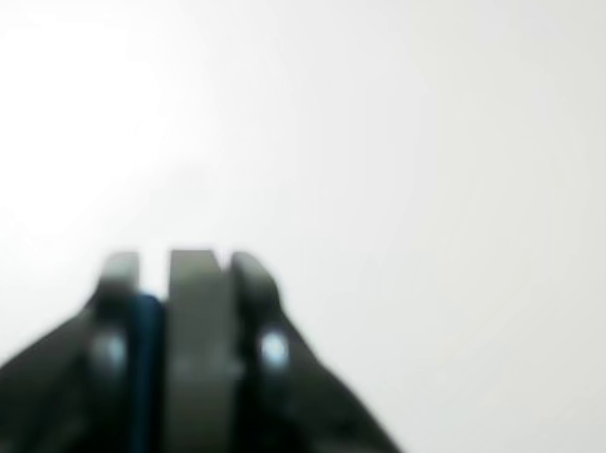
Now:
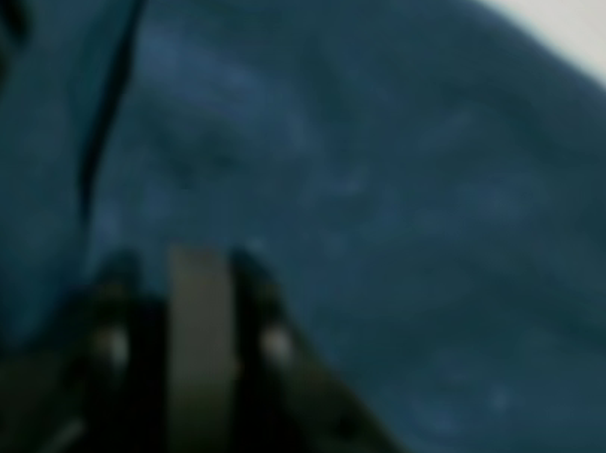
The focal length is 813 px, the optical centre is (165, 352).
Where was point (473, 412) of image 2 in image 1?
out of view
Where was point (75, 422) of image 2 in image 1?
on the gripper
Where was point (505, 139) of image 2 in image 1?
out of view
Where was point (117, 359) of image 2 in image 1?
on the gripper
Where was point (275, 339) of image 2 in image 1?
on the gripper
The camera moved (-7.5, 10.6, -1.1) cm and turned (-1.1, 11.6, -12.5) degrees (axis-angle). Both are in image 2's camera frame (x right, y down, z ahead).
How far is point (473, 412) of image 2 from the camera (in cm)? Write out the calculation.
In image 1: out of view, so can't triangulate
Estimated depth: about 16.2 cm
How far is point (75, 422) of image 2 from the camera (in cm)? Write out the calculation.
In image 1: it moves with the camera, so can't triangulate
Estimated depth: about 8.9 cm
